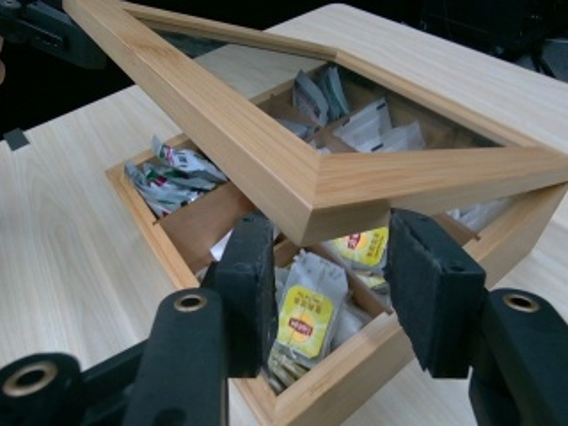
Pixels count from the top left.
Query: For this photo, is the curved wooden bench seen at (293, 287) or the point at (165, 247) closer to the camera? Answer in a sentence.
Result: I'd need a view that shows the curved wooden bench, and this one doesn't.
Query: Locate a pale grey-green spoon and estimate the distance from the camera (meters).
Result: I'd need a view that shows the pale grey-green spoon, and this one doesn't.
